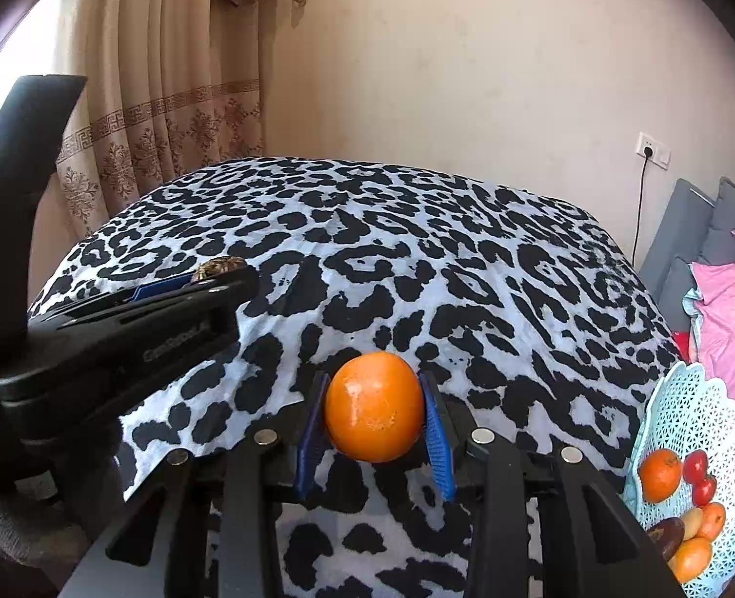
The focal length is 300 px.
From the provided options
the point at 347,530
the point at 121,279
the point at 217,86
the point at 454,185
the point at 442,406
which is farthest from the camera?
the point at 217,86

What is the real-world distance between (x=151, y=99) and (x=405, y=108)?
0.805m

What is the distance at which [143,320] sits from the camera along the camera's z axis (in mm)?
62

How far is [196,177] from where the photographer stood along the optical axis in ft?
1.339

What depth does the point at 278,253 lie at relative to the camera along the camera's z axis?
0.262m

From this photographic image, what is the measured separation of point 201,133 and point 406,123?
0.687 m

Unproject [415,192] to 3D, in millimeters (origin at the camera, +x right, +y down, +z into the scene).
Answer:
(62, -140, 374)

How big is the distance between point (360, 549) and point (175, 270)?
0.902ft

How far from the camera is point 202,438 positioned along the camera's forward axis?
14.8cm

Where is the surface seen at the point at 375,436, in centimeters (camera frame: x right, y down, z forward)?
(0.2, 4.4, 9.0)

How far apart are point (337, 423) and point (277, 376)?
103mm

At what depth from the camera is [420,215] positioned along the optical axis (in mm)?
333

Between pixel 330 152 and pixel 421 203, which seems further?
pixel 330 152

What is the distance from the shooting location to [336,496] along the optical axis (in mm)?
133

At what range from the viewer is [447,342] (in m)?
0.206

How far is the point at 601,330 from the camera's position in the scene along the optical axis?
215 millimetres

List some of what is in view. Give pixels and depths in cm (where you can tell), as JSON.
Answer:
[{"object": "round orange fruit", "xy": [373, 406], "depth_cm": 9.2}, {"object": "pale-blue lattice plastic basket", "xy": [687, 415]}]

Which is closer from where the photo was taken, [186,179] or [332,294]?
[332,294]
